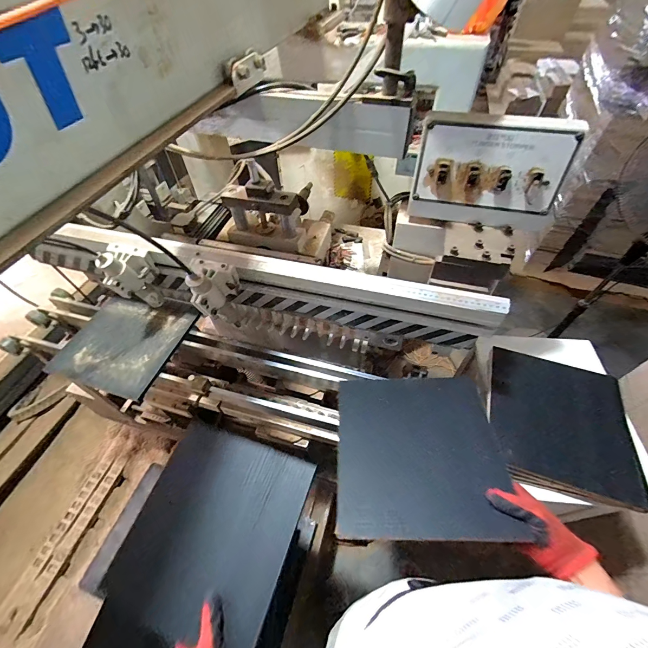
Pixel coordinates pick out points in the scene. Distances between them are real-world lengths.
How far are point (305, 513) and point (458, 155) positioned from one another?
3.604ft

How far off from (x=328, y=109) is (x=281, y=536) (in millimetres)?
713

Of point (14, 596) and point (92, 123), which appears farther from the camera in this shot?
point (14, 596)

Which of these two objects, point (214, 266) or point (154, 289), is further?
point (154, 289)

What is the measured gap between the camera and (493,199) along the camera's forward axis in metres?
0.55

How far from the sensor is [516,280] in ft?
6.73

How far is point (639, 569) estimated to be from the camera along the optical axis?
830 millimetres

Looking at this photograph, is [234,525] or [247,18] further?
[247,18]

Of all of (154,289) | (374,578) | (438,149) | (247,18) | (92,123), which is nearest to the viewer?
(92,123)

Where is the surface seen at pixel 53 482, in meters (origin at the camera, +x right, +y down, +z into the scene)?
(-1.275, 0.747, 1.517)

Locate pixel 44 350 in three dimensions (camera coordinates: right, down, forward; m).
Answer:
(-0.736, 0.071, 0.847)

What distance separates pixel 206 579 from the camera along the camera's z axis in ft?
1.61

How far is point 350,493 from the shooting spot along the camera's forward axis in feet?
1.96

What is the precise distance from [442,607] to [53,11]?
0.68m

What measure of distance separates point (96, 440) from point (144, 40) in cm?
176.2

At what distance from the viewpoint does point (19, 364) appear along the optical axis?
157.3 centimetres

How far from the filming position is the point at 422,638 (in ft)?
0.90

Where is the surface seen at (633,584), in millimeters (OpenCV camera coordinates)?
(794, 669, 827)

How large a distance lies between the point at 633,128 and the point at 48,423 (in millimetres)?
3161

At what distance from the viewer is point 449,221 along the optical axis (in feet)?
1.93

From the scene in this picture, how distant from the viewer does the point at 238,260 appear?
0.65 metres

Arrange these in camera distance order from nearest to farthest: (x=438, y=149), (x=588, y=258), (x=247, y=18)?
(x=438, y=149) → (x=247, y=18) → (x=588, y=258)

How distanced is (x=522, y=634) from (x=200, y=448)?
540mm
